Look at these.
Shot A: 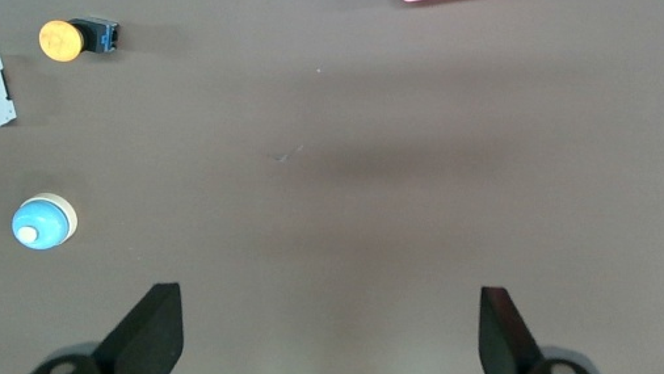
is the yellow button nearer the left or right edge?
Left

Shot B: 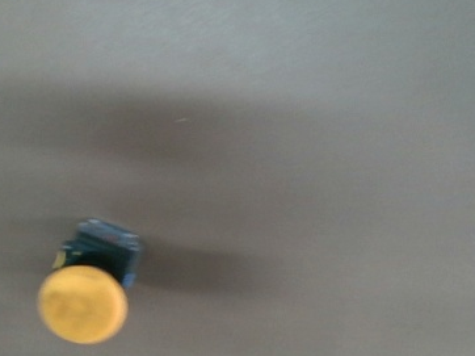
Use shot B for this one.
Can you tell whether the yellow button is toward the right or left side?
Left

